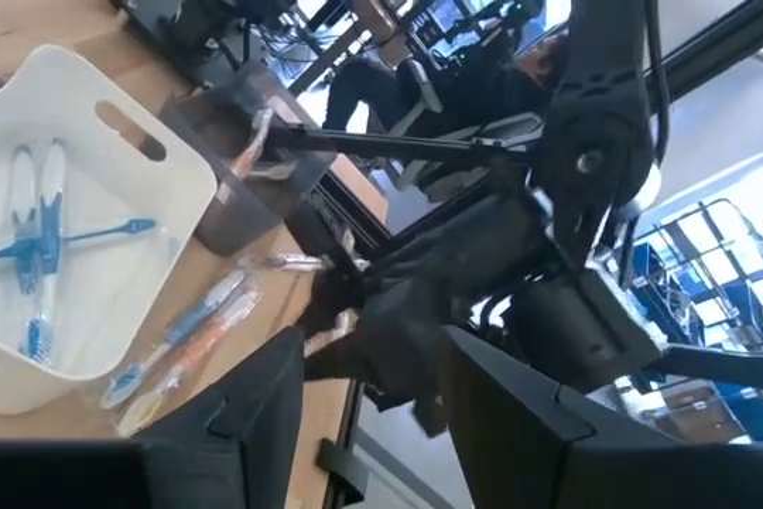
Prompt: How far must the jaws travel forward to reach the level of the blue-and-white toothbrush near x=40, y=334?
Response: 13.1cm

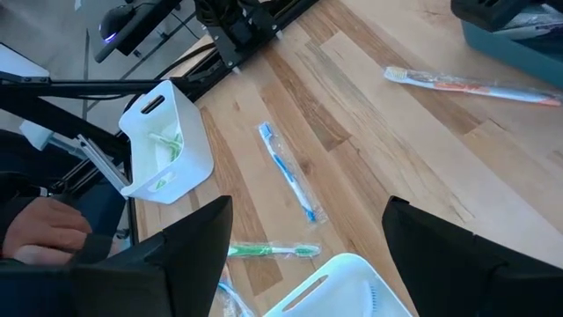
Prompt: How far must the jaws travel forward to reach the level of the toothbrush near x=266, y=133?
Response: 35.1cm

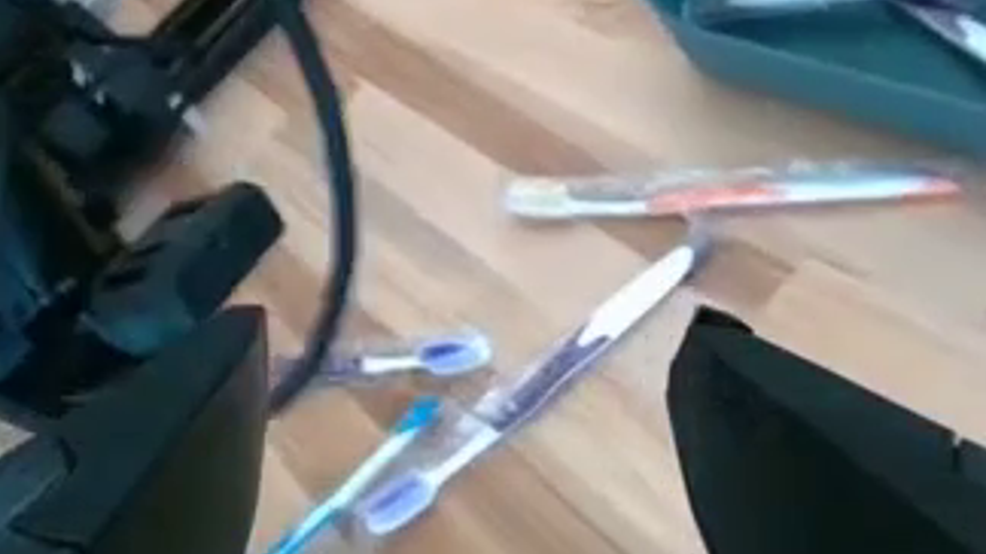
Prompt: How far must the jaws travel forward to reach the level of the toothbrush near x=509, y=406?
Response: 26.0cm

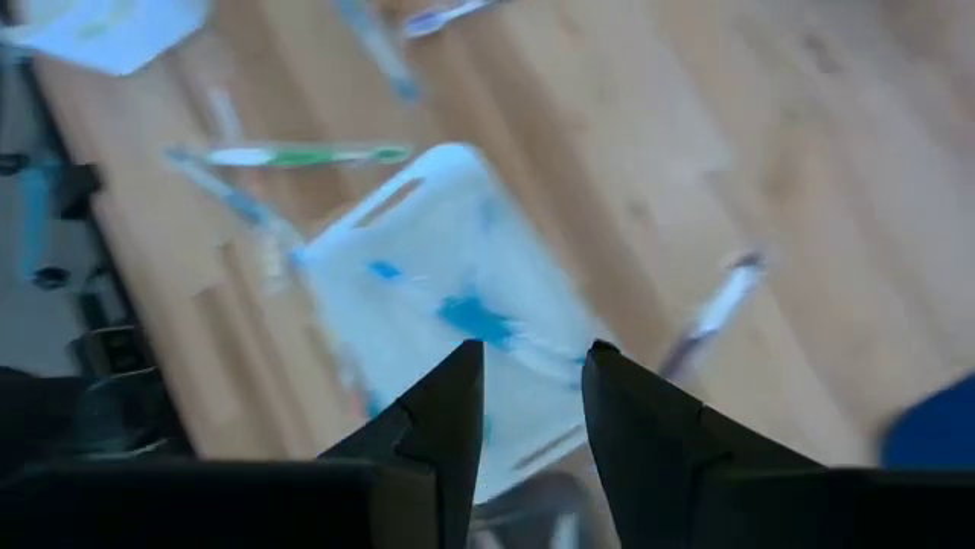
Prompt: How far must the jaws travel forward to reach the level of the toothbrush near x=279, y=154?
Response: 32.8cm

